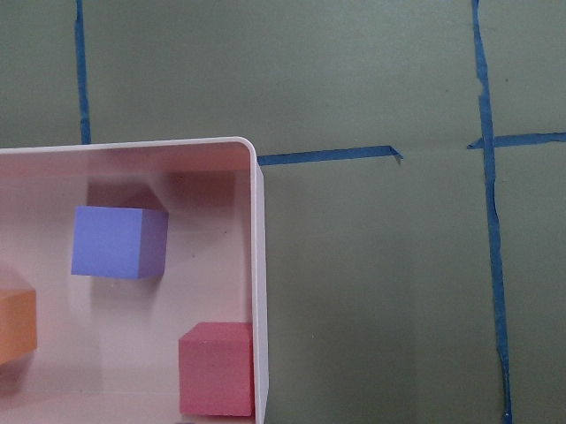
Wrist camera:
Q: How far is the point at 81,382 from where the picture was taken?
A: 417 mm
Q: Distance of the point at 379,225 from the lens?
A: 394 mm
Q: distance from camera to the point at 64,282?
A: 422 mm
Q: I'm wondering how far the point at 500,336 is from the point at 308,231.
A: 204 mm
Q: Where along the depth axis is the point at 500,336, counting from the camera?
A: 381 mm
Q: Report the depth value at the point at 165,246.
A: 410 mm
